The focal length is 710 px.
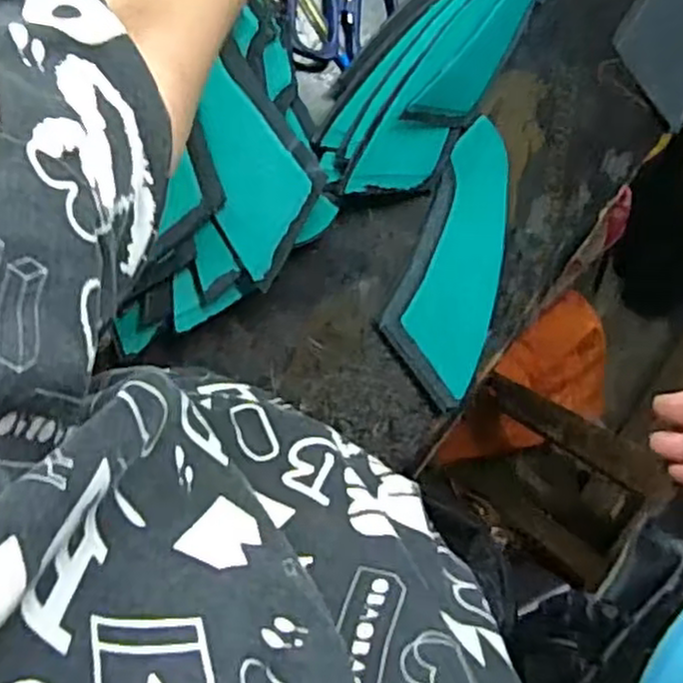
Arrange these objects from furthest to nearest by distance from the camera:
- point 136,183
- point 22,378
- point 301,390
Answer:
point 301,390
point 136,183
point 22,378

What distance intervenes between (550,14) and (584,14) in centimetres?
2.8

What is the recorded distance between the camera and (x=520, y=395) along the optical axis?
975 millimetres

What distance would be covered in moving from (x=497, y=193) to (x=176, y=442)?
31.2 cm

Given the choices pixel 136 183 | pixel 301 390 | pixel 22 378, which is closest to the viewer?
pixel 22 378

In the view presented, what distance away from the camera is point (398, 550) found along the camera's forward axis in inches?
13.18

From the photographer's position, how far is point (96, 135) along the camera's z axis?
20.4cm

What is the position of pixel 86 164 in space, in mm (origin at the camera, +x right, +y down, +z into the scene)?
(-76, -53, 200)

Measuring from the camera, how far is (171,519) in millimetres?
245

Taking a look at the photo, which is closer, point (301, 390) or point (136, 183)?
point (136, 183)

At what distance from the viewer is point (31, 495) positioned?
6.51 inches

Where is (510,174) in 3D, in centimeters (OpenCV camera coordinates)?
(11.8, -12.0, 49.6)

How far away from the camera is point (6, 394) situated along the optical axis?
16.3cm

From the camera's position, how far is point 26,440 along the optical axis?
188mm

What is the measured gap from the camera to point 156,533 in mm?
234

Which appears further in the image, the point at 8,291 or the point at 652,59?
the point at 652,59

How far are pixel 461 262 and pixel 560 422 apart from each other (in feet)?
1.593

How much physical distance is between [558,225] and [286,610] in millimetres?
357

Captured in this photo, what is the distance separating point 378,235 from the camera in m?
0.484

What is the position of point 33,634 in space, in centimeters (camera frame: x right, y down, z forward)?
(-7.2, 6.5, 17.7)

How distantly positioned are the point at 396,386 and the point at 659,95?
0.925 feet
